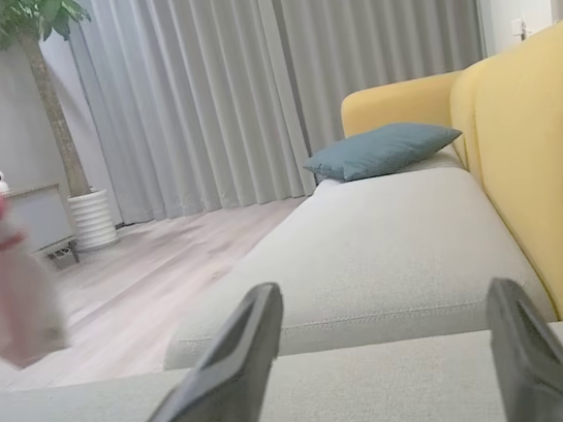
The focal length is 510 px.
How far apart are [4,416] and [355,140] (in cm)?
161.7

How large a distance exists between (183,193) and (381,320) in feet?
12.362

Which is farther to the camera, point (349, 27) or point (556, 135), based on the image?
point (349, 27)

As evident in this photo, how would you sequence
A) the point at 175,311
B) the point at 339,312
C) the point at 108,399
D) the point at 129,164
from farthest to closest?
the point at 129,164 → the point at 175,311 → the point at 339,312 → the point at 108,399

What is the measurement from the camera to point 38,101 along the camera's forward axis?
3.805 meters

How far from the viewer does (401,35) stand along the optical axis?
363.0 cm

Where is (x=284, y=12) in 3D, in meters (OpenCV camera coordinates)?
(0.038, -1.410, 3.828)

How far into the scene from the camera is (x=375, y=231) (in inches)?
37.38

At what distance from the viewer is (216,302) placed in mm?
811

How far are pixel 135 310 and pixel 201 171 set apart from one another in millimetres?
2245

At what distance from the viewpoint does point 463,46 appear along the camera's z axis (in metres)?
3.520

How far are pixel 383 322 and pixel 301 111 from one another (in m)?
3.404

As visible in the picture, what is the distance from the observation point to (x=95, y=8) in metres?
4.179

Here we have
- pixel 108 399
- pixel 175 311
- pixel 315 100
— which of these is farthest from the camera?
pixel 315 100

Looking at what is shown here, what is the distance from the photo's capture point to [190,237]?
3339mm

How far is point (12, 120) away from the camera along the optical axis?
3570mm

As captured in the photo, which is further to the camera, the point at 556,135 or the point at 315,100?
the point at 315,100

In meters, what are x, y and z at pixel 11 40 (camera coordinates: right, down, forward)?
(-1.639, -1.043, 3.572)

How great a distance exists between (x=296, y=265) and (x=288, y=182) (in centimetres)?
320.1

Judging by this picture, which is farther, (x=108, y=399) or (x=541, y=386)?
(x=108, y=399)

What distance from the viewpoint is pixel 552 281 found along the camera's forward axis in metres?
0.642

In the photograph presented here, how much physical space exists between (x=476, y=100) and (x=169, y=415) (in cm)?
159.7

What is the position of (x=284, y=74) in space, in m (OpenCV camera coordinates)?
(0.037, -0.992, 3.893)
